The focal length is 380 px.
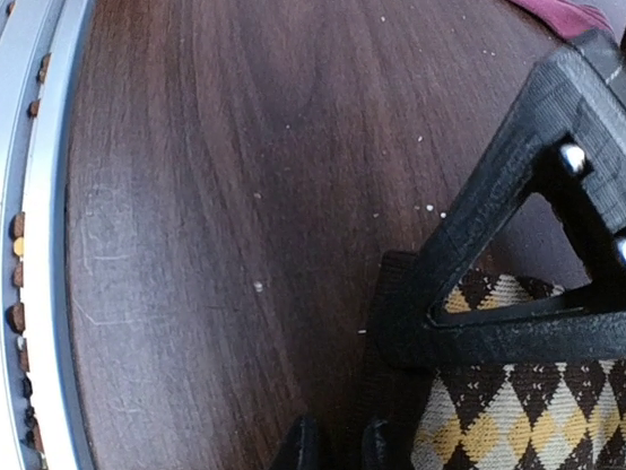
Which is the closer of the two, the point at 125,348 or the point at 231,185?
the point at 125,348

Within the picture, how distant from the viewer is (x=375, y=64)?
148 mm

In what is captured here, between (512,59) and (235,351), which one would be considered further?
(512,59)

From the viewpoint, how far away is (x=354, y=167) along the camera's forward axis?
12.8 cm

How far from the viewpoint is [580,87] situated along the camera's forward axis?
0.059 meters

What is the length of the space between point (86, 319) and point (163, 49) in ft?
0.331

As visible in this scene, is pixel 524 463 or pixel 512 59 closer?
pixel 524 463

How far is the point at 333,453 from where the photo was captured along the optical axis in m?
0.096

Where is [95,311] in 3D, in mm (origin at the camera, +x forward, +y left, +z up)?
(95, 61, -22)

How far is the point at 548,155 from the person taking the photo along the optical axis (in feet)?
0.222

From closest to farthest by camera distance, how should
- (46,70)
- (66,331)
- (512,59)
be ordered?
(66,331) → (46,70) → (512,59)

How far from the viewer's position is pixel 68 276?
9.6 centimetres

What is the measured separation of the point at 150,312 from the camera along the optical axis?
99mm

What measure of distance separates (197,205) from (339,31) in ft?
0.327

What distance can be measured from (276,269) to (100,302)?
5.3 cm

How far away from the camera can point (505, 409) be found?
0.103 metres

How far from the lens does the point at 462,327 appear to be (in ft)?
0.280

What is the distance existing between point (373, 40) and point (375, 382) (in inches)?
5.43

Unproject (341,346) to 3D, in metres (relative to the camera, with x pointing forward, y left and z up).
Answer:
(0.108, -0.008, -0.032)

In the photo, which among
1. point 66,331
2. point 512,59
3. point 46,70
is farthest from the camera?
point 512,59

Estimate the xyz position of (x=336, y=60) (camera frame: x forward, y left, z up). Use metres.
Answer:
(0.144, -0.009, 0.070)

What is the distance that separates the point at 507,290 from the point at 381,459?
0.076 metres

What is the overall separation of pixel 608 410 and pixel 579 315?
9.4 centimetres
